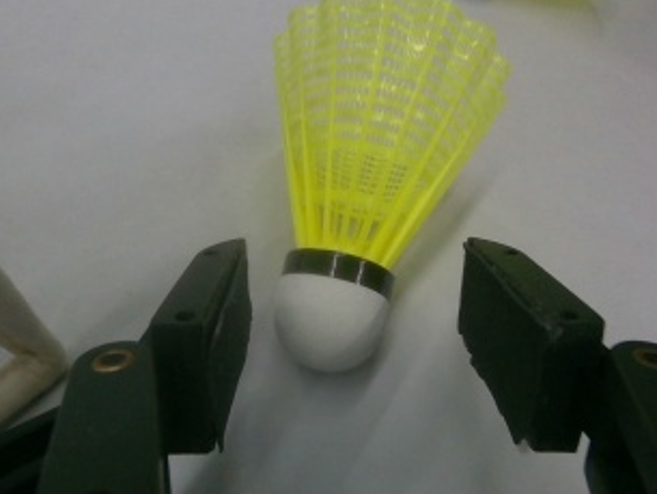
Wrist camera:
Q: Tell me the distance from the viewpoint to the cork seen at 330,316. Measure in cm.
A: 10.0 cm.
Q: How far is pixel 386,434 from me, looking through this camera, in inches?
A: 4.4 in.
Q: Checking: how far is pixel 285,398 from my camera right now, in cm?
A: 11.2 cm.
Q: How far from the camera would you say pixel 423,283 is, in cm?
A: 13.7 cm.
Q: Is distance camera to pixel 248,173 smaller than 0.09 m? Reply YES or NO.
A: NO.
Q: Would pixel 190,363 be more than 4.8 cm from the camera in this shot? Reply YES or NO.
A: YES.
